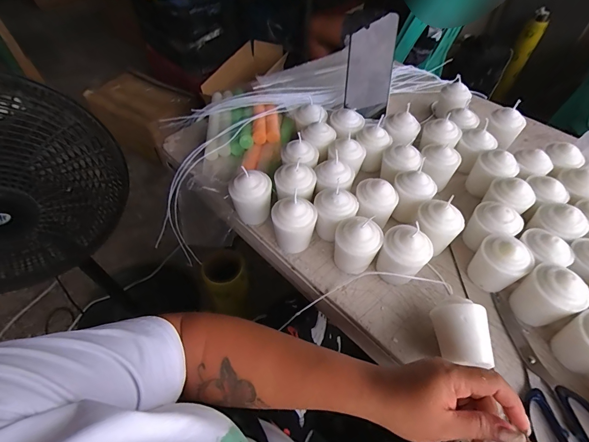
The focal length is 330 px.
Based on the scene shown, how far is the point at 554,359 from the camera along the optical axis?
0.367m

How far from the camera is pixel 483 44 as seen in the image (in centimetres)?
165.2

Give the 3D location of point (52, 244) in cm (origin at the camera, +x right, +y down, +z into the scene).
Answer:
(-46.6, 4.5, 62.6)

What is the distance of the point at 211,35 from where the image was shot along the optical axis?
1514mm

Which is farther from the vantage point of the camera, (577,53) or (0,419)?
(577,53)

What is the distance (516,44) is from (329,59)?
5.248ft

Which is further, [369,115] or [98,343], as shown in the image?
[369,115]

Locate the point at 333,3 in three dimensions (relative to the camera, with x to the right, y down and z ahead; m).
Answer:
(0.163, -0.916, 1.373)

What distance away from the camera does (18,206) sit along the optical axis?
0.543 metres

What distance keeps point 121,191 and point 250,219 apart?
404 millimetres

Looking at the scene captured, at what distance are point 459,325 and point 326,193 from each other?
215 mm

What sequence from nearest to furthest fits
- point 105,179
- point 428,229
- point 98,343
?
point 98,343 < point 428,229 < point 105,179

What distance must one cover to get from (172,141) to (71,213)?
0.237m

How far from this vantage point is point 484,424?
0.859 ft

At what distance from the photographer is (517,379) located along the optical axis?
35.1cm

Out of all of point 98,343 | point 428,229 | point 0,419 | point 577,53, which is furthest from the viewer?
point 577,53

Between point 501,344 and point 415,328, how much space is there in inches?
3.88

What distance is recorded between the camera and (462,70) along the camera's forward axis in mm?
1661

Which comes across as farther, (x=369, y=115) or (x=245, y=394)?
(x=369, y=115)

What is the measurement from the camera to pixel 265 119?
0.576m

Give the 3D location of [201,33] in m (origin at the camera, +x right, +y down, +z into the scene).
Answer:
(-0.424, -0.857, 1.484)

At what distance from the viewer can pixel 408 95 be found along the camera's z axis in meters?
0.714

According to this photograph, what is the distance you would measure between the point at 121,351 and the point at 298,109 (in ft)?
1.509
